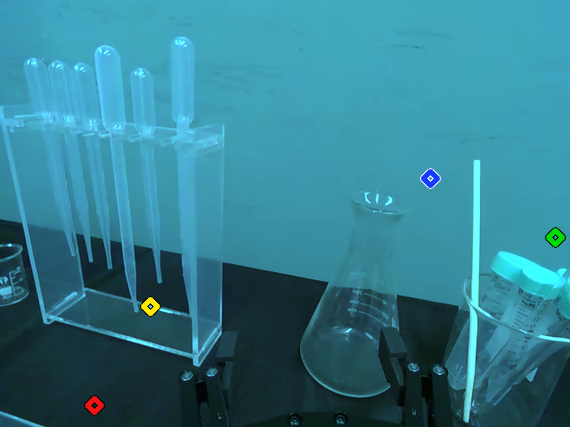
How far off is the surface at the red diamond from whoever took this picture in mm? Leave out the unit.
244
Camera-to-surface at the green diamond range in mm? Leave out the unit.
579
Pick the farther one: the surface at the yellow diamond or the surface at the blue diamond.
surface at the blue diamond
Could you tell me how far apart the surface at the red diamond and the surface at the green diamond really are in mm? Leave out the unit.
679
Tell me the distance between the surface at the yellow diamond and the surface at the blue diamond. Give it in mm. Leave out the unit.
478
